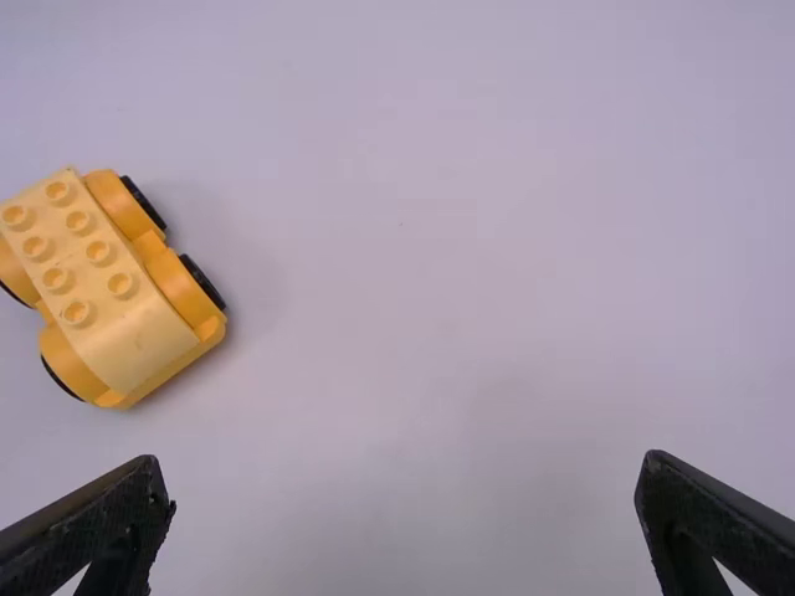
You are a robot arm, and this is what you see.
Input: Camera-to-dark wheel at pixel column 128, row 183 range?
Output: 19.4 cm
Input: how do i move the hand so it points straight at the dark wheel at pixel column 128, row 183, left/right and up/down
Output: 11.0 cm to the left / 3.2 cm up
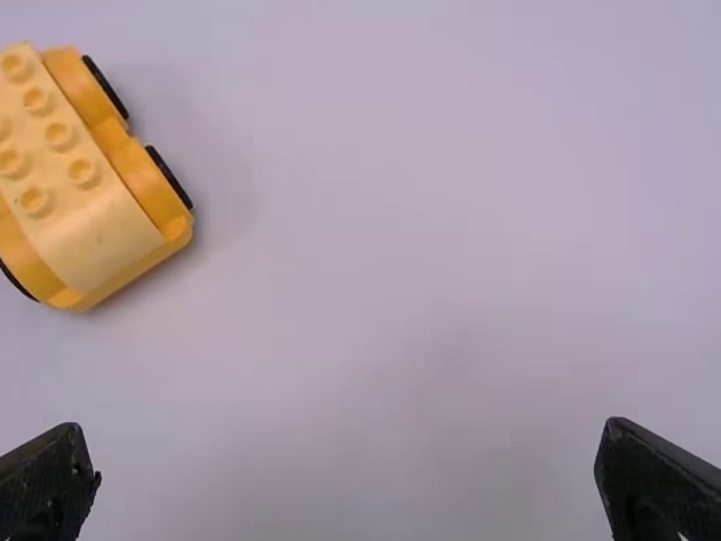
Input: Camera-to-dark wheel at pixel column 88, row 60 range?
Output: 18.5 cm
Input: how do i move the hand so it points straight at the dark wheel at pixel column 88, row 60, left/right and up/down
Output: 9.1 cm to the left / 5.6 cm up
